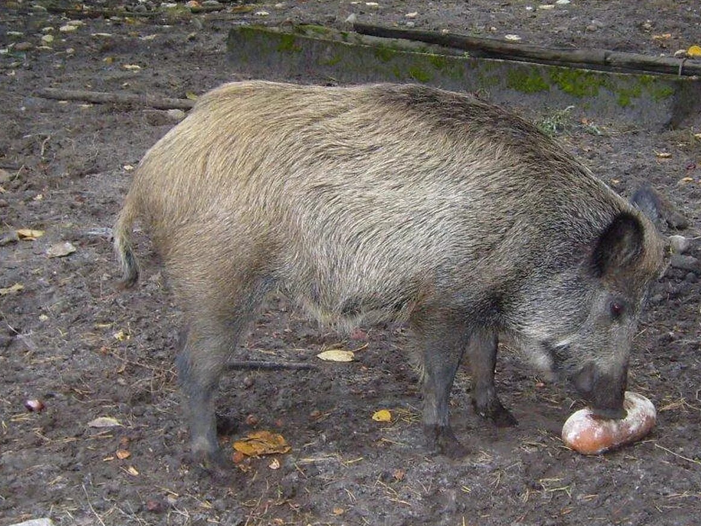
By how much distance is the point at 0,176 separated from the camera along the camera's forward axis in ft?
17.6

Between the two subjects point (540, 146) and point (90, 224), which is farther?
point (90, 224)

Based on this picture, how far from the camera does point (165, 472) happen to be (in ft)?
10.9

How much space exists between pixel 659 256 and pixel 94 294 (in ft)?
7.49

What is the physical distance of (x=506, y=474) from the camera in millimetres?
3321

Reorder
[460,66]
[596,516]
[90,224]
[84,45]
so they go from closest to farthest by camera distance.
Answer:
[596,516], [90,224], [460,66], [84,45]

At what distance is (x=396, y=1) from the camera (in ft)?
29.8

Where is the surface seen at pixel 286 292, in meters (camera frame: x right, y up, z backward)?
(-0.21, -0.10, -3.40)

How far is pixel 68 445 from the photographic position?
3.40 m

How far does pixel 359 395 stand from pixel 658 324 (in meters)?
1.31

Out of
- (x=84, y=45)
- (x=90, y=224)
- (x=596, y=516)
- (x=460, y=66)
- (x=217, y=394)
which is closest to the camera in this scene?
(x=596, y=516)

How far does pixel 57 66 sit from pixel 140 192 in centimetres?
399

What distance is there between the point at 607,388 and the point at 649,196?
68 cm

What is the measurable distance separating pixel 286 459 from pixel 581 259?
3.83 ft

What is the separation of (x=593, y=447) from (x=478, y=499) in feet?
1.42

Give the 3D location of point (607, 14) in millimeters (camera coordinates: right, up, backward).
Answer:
(2053, 1983, -8332)

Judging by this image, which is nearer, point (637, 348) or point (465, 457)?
point (465, 457)

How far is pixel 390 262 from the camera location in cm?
326

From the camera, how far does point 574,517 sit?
312 cm

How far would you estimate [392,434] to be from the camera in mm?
3589

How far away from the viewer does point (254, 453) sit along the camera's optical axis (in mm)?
3469

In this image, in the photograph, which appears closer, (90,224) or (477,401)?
(477,401)

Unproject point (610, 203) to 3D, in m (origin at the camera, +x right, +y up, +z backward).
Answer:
(0.85, 0.20, -3.40)
